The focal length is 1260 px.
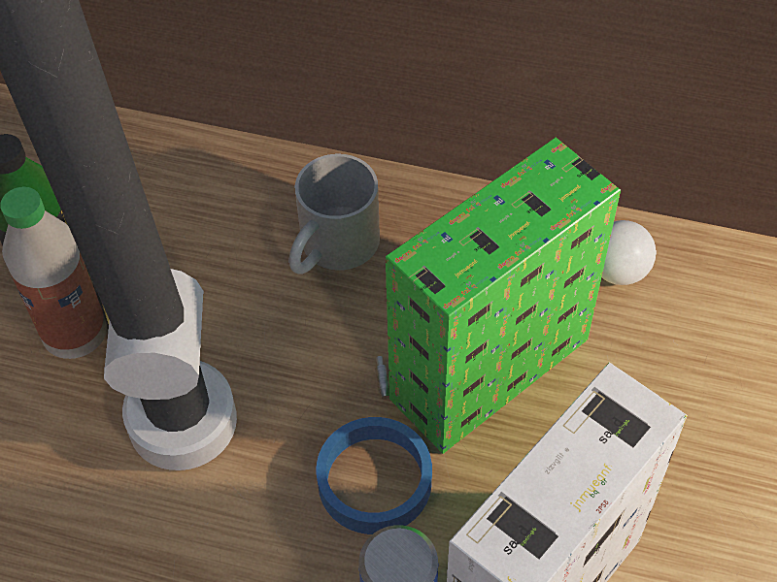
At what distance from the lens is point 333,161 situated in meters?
1.11

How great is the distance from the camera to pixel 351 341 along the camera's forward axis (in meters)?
1.09

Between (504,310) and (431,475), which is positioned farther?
(431,475)

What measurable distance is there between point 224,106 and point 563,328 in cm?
128.7

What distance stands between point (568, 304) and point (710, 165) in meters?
1.19

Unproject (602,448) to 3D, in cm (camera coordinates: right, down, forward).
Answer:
(13.6, 10.0, 79.7)

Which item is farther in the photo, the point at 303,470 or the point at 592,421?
the point at 303,470

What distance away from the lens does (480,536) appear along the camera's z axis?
766 millimetres

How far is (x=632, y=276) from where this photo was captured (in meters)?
1.08

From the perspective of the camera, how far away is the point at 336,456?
3.362ft

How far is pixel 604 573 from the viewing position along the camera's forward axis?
92.7 cm

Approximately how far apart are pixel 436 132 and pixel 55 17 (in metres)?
1.53

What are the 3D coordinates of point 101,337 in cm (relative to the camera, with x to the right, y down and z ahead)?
(-24.8, 4.0, 108.8)

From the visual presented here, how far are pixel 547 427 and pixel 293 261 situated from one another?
0.838ft

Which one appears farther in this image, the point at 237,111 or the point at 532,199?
the point at 237,111

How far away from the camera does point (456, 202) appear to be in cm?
117.2

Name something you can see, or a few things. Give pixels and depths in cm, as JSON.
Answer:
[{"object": "mug", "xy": [336, 197], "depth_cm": 115.4}]

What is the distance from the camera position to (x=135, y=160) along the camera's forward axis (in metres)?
1.21
